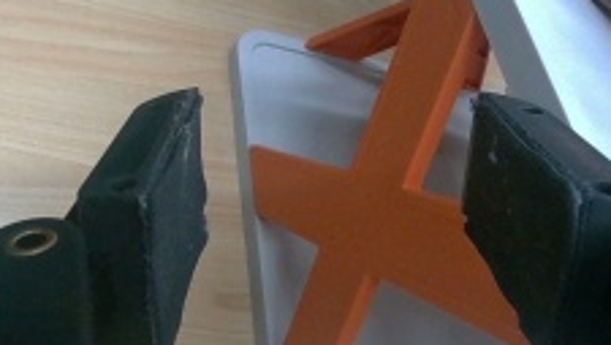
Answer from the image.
lens-to-pixel 422,270 distance	18.2 centimetres.
lens-to-pixel 338,161 distance	32.8 centimetres.
lens-to-pixel 514,118 distance	9.3 centimetres.
lens-to-pixel 367,330 distance	28.8 centimetres.
lens-to-pixel 213,194 distance	28.8 centimetres.
lens-to-pixel 354,264 distance	21.0 centimetres.
